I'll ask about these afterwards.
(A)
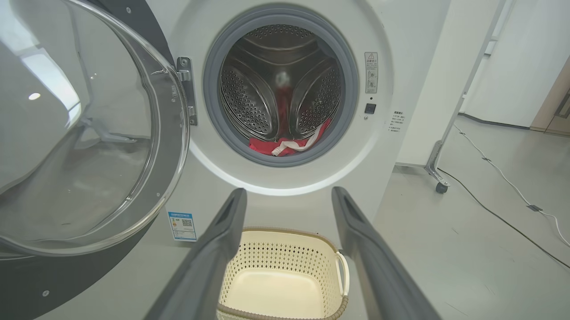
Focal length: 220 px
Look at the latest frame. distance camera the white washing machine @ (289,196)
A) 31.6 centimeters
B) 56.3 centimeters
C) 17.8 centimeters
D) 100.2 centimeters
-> B
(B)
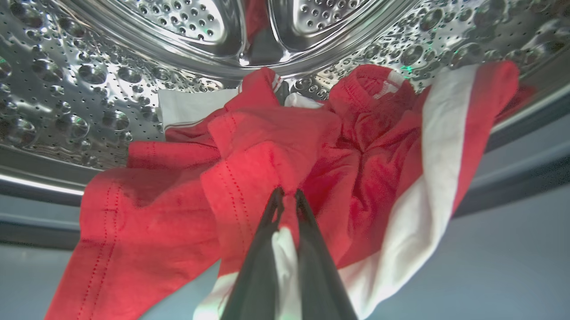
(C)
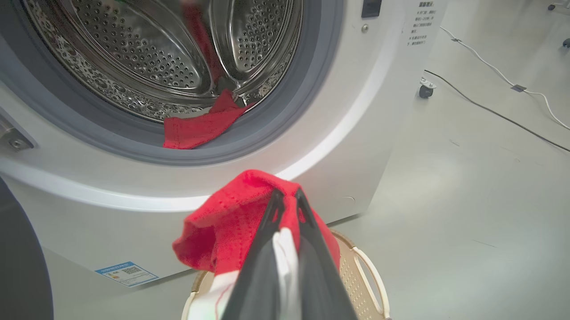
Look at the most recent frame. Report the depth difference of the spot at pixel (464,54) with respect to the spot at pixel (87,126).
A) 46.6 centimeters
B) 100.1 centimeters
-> B
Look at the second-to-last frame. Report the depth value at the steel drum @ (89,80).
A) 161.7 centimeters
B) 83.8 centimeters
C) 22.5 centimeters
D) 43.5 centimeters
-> C
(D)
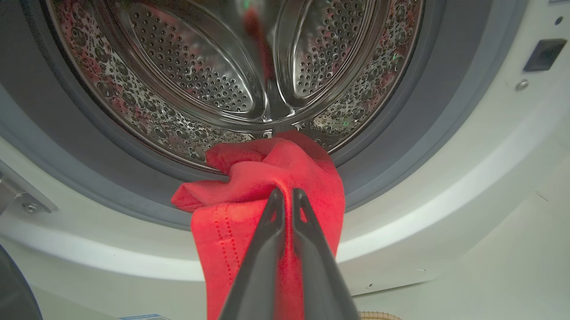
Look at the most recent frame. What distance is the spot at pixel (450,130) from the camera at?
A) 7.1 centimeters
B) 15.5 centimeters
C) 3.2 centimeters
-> B
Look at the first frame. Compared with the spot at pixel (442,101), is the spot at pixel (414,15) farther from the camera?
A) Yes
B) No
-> B
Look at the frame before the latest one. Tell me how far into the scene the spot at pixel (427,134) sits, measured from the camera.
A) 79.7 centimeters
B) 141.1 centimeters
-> A
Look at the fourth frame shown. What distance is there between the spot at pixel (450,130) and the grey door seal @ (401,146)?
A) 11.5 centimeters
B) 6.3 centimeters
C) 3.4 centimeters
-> C
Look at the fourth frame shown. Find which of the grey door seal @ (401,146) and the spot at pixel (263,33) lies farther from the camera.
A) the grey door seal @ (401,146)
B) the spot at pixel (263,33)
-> B
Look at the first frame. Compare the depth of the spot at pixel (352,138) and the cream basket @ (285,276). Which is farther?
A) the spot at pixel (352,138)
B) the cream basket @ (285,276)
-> B
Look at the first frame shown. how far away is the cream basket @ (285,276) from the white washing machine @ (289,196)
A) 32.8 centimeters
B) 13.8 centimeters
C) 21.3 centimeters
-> C
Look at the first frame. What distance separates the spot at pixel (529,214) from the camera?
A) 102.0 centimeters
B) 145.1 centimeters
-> A
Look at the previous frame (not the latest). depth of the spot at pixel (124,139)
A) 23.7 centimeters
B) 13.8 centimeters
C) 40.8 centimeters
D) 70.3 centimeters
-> A
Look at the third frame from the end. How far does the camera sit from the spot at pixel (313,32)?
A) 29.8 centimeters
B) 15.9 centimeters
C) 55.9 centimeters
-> A
